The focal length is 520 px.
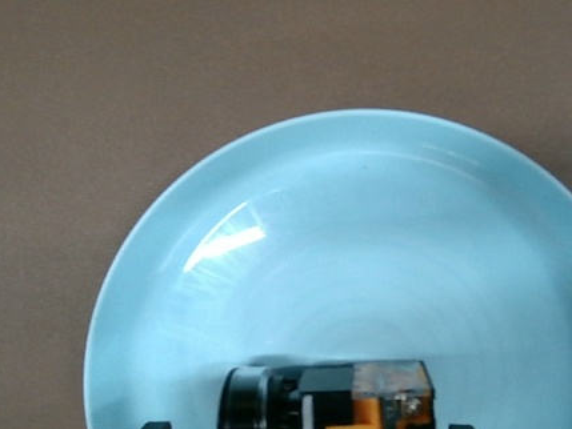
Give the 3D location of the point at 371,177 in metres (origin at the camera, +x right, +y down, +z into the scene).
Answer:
(0.029, -0.012, 0.175)

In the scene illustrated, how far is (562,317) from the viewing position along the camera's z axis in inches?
6.49

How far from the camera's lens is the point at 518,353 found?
0.169m

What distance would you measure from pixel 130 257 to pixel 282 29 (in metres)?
0.093

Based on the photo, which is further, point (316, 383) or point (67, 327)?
point (67, 327)

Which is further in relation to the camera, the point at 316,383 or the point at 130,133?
the point at 130,133

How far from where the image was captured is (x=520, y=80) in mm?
175

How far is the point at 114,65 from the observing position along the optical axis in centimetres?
19.4

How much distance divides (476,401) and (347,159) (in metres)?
0.096

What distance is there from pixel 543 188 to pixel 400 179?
0.046 meters

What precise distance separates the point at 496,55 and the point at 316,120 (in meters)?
0.068

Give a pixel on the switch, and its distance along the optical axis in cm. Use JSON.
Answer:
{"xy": [339, 424], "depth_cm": 14.5}

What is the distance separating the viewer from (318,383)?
156 millimetres

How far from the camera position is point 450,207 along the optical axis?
0.563 feet

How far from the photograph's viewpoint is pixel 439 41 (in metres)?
0.179

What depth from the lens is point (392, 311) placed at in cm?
17.6

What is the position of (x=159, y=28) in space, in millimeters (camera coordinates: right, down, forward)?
(-43, -64, 192)
